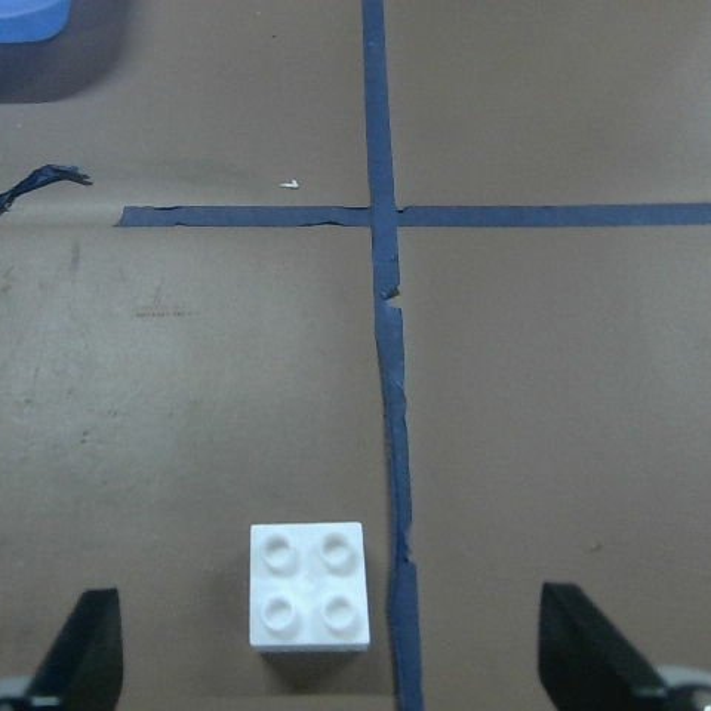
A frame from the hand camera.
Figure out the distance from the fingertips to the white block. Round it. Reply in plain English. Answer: The white block sits 1 inch from the gripper's fingertips.
